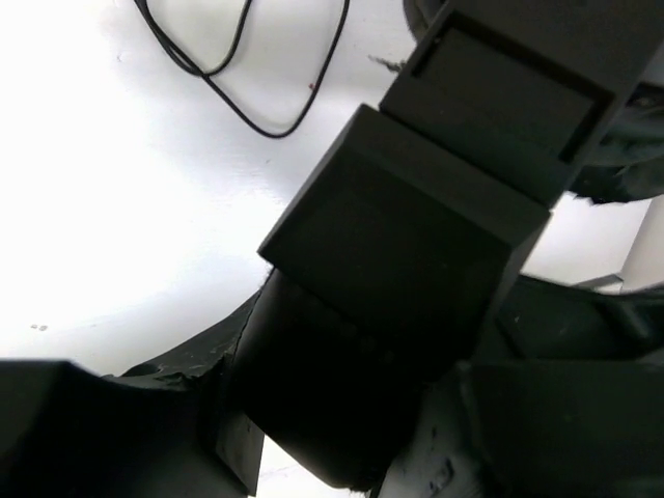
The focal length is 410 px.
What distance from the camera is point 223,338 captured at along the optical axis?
0.102 meters

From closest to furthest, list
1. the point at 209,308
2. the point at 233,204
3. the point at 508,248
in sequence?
the point at 508,248 → the point at 233,204 → the point at 209,308

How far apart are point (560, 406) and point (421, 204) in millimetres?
36

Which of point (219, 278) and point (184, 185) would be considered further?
point (219, 278)

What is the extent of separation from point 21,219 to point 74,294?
0.060 metres

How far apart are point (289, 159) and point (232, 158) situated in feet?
0.139

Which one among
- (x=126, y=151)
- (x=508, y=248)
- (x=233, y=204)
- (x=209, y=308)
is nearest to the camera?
(x=508, y=248)

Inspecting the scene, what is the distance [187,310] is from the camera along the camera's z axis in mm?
320

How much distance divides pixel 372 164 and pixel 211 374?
46 millimetres

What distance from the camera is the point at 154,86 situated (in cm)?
24.6

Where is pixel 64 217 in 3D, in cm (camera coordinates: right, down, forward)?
(-16.9, -2.2, 25.5)

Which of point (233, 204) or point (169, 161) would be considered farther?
point (233, 204)

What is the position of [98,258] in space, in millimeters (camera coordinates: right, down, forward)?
(-159, 4, 275)

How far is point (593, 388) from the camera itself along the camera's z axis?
0.115ft

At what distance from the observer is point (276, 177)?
1.002 feet

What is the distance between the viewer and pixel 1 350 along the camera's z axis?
0.273 metres

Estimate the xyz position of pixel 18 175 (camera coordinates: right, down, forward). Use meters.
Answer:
(-0.184, -0.045, 0.236)

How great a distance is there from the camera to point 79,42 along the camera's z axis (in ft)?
0.727

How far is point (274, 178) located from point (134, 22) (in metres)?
0.128

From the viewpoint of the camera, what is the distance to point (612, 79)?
0.064 meters

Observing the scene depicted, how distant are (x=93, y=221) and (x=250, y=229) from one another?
10.6cm

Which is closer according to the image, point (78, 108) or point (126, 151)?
point (78, 108)

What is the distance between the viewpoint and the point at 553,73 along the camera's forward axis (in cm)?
6.7
